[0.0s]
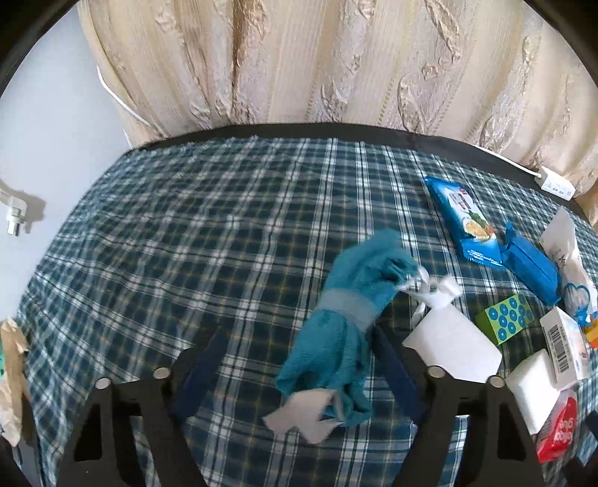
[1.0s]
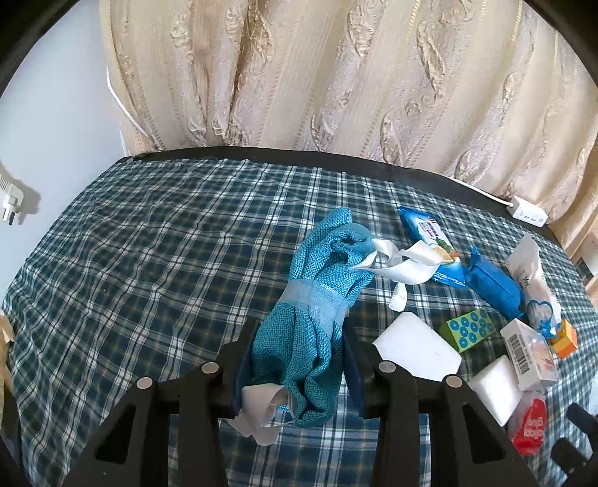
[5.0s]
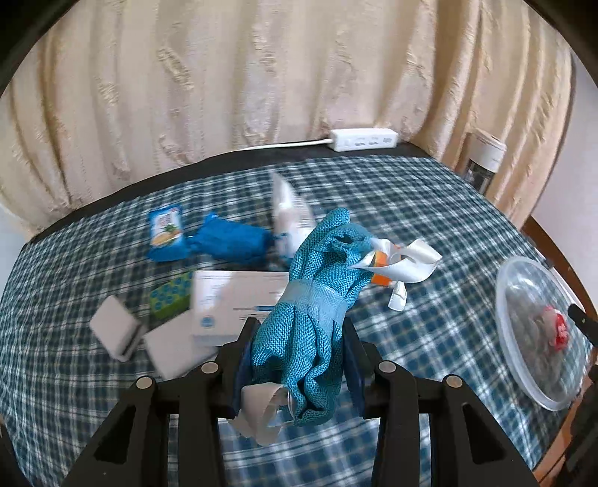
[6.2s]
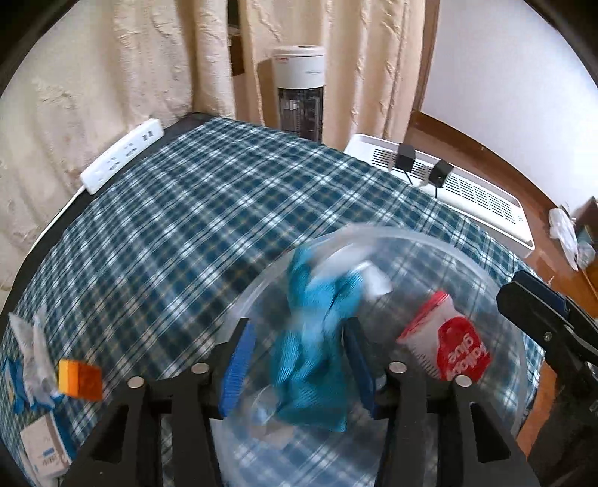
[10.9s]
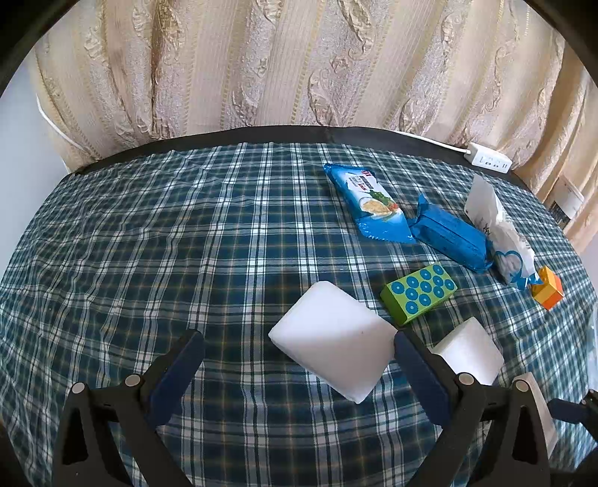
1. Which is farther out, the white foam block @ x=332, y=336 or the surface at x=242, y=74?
The surface at x=242, y=74 lies farther out.
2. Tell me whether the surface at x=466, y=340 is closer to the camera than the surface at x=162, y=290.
Yep.
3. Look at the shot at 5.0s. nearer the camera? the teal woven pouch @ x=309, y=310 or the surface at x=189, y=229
That's the teal woven pouch @ x=309, y=310.
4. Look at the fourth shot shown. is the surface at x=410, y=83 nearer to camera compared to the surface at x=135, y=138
Nope.
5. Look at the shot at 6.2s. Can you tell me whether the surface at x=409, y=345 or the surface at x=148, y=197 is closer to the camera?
The nearer one is the surface at x=409, y=345.
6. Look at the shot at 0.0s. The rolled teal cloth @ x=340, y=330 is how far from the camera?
It's roughly 97 mm from the lens.
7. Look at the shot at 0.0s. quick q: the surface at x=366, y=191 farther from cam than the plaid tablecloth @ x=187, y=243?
Yep.
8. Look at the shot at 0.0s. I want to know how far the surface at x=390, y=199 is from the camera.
It's 210 mm away.
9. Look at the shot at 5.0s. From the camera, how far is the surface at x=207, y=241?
It's roughly 242 mm from the lens.
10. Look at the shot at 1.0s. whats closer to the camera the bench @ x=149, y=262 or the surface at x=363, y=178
The bench @ x=149, y=262 is in front.
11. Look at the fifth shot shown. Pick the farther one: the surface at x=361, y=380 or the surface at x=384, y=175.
It's the surface at x=384, y=175.
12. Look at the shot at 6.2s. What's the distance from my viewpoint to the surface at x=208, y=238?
Looks like 203 mm.
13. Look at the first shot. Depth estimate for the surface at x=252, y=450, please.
It's roughly 94 mm from the lens.
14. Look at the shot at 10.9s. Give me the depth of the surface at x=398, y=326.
145 mm.
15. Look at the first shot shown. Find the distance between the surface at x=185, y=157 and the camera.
282 mm.
